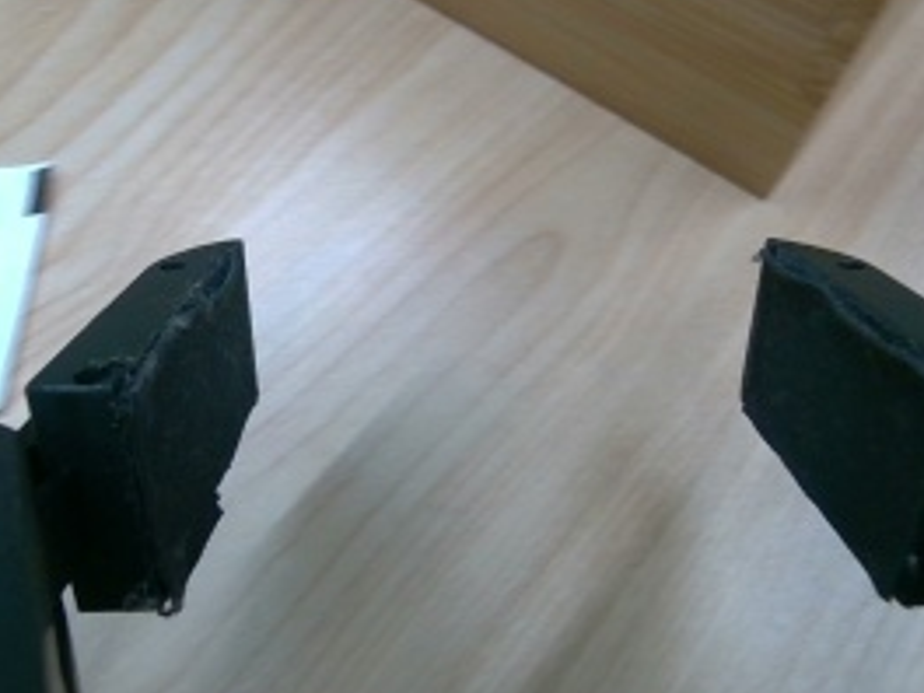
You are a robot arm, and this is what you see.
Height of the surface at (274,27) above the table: 0.0 centimetres
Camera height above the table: 11.3 centimetres
